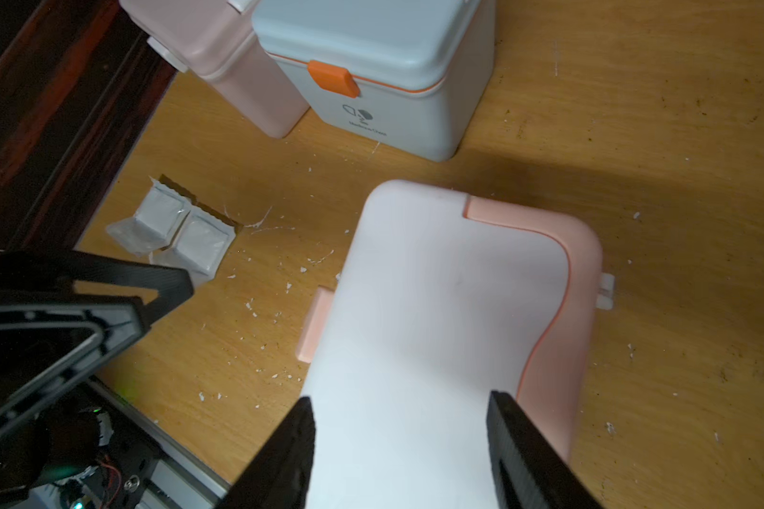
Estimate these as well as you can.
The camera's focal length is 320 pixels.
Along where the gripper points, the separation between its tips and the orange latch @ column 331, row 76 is 26cm.
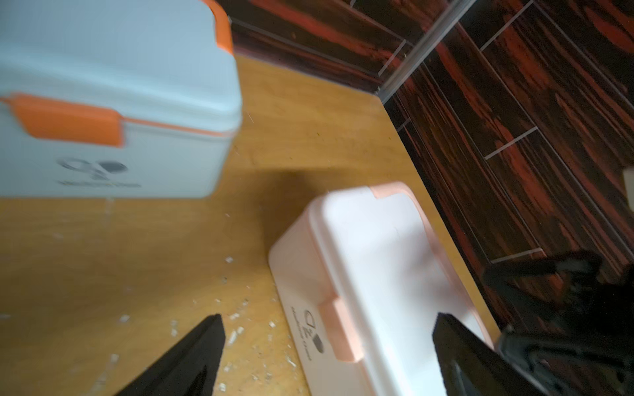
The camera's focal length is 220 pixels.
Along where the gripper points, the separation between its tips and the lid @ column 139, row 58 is 12cm.
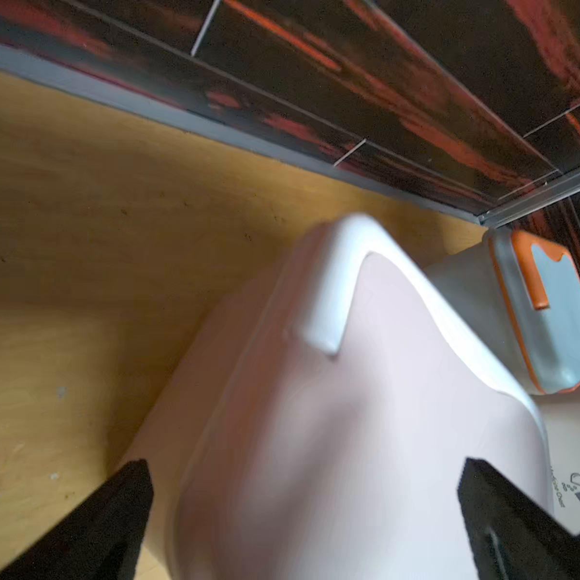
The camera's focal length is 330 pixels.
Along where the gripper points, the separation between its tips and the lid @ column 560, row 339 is 20cm.
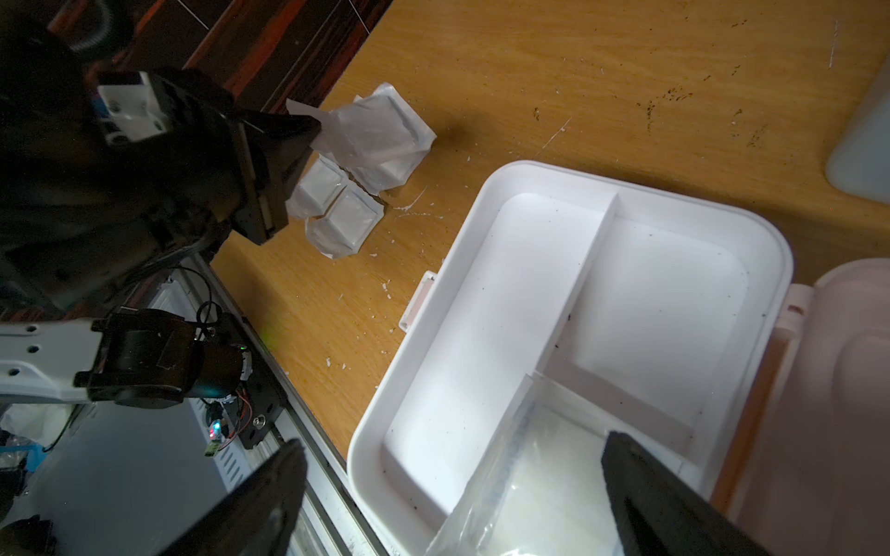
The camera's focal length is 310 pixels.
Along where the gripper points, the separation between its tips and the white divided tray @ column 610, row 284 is 10cm.
